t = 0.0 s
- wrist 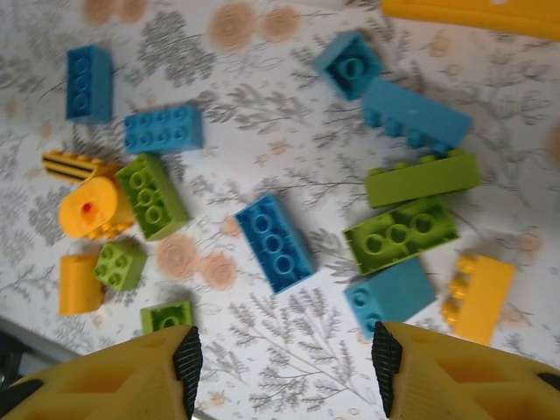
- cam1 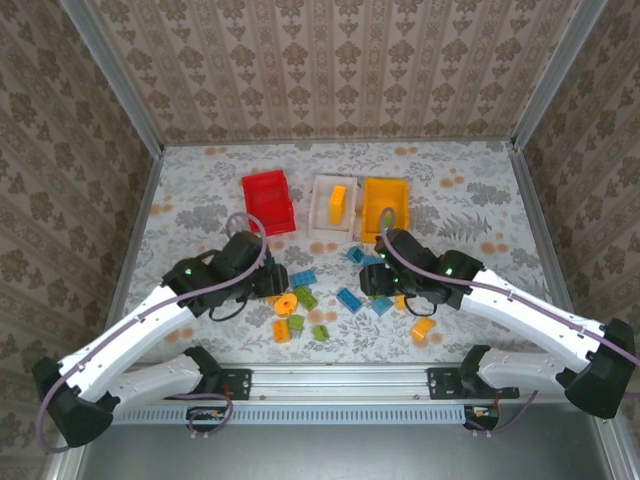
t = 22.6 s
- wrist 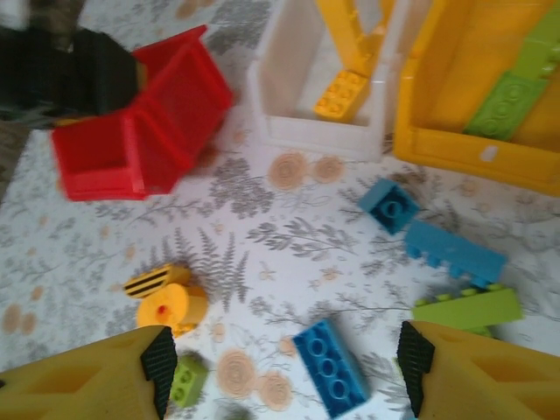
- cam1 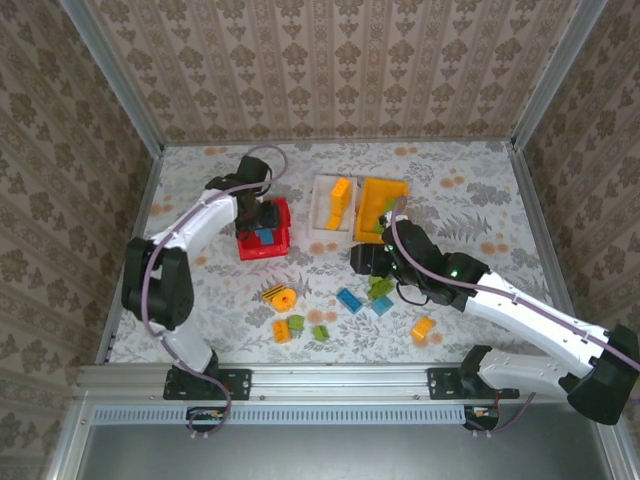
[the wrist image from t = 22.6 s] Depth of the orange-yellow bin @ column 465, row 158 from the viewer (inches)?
~9.5 in
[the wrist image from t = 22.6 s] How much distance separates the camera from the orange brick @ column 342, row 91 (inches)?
~12.4 in
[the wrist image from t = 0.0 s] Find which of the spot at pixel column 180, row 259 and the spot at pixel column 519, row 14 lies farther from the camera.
the spot at pixel column 180, row 259
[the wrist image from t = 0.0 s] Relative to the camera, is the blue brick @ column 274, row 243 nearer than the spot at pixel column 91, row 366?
nope
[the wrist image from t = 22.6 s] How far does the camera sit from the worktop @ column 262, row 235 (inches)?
~13.1 in
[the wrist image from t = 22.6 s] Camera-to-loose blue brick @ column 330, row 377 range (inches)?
~10.0 in
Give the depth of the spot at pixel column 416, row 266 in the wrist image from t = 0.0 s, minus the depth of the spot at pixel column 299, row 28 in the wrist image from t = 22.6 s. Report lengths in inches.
-4.3 in
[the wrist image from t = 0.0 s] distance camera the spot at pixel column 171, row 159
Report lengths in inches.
~11.4 in
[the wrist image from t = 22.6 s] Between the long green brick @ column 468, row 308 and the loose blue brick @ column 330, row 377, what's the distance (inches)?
~4.3 in
